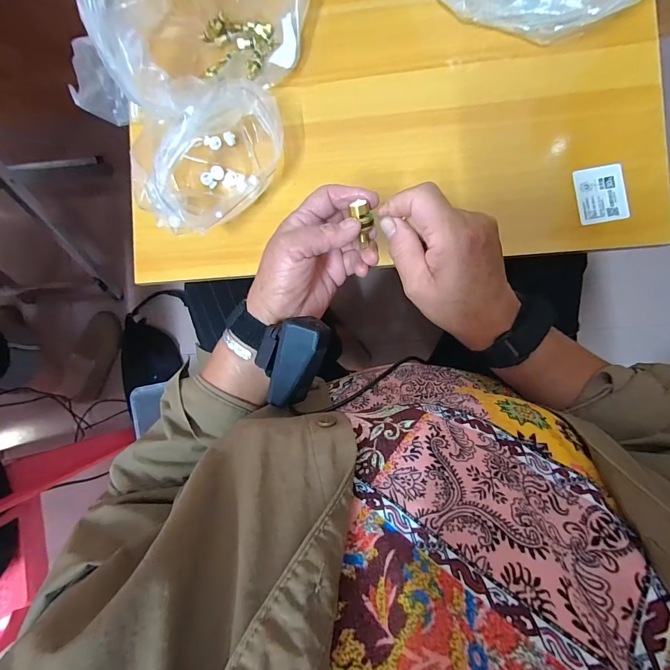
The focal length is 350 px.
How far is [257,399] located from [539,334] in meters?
0.226

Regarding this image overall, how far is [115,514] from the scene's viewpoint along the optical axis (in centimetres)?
24.6

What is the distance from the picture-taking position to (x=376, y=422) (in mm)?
223

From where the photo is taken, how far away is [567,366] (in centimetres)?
27.4

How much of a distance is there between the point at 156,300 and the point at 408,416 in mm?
920

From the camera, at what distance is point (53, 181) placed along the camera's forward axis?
101.0 centimetres

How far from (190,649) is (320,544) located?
6.1 cm

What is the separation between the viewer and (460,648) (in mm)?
132

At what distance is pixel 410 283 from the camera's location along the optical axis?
10.25 inches

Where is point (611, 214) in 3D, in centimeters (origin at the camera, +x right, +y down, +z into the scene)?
(29.4, -12.8, 37.4)

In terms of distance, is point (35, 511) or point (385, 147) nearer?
point (385, 147)

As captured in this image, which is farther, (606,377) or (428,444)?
(606,377)

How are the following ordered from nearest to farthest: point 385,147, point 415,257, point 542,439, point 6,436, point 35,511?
point 542,439 → point 415,257 → point 385,147 → point 35,511 → point 6,436

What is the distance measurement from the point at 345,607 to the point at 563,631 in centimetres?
8.2

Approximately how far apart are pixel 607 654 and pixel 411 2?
1.898 ft

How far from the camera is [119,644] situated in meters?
0.128

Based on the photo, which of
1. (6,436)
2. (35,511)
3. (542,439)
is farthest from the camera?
(6,436)

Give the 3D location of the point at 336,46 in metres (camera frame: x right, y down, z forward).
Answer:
(0.002, -0.338, 0.413)

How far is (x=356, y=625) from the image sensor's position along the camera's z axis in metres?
0.144

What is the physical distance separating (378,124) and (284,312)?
10.50 inches

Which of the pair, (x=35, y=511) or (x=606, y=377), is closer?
(x=606, y=377)

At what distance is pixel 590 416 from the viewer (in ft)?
0.910

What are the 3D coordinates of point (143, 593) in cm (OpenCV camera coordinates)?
(-7.6, 10.3, 13.9)
